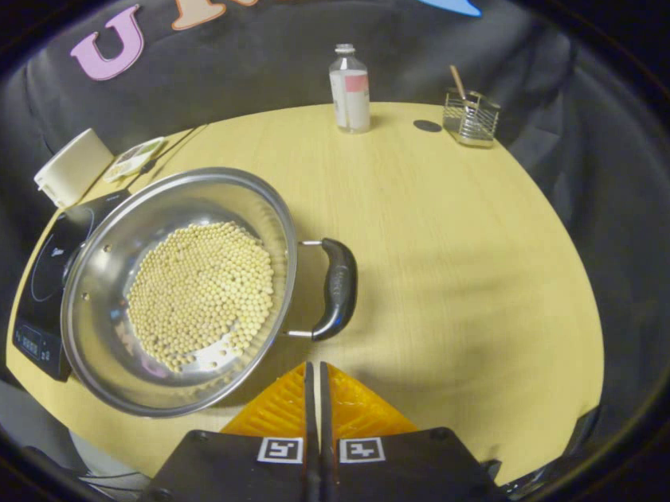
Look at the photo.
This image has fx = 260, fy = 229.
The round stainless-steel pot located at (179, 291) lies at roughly 9 inches from the camera.
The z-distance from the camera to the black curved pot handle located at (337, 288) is 6 inches.
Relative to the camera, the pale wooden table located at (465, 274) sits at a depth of 9 inches.
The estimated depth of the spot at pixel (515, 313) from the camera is 8 inches.
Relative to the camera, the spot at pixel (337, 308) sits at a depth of 6 inches.
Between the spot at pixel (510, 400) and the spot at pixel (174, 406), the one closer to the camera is the spot at pixel (174, 406).
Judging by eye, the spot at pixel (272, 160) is 14 inches from the camera.
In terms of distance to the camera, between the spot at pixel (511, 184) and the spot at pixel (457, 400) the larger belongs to the spot at pixel (511, 184).
